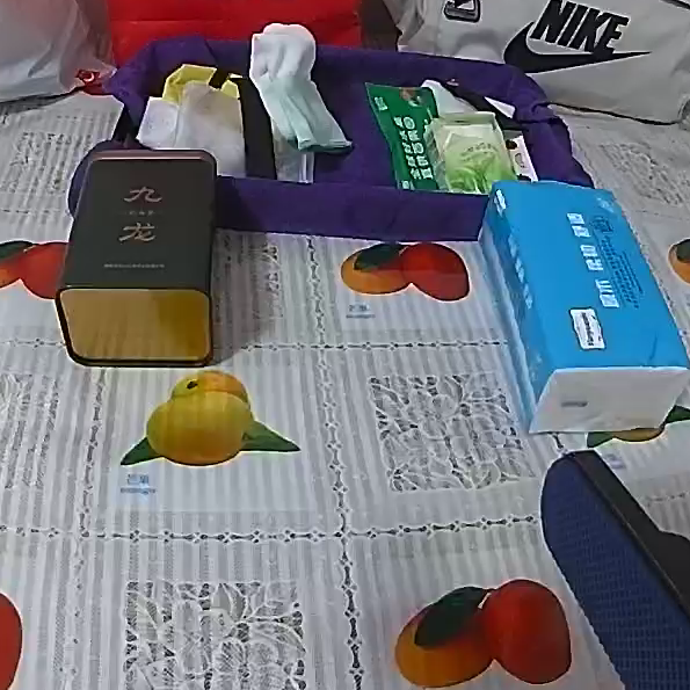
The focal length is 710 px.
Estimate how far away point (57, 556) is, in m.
0.300
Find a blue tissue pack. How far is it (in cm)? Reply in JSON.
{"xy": [586, 303], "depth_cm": 34.8}
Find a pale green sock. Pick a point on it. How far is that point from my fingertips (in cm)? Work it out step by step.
Where the fingertips would meet: at (246, 437), depth ≈ 13.1 cm
Pale green sock: at (296, 97), depth ≈ 49.8 cm
Ahead = object depth - fingertip depth = 49.8 - 13.1 = 36.7 cm
Right of the fingertips ≈ 3.5 cm
Down from the fingertips ≈ -14.4 cm
Distance = sqrt(ahead^2 + right^2 + down^2) = sqrt(36.7^2 + 3.5^2 + (-14.4)^2) = 39.6 cm
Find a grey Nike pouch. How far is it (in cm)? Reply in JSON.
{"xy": [563, 5], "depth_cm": 56.7}
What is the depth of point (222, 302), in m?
0.427
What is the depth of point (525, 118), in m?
0.539
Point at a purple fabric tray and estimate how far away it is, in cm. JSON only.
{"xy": [342, 213], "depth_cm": 46.0}
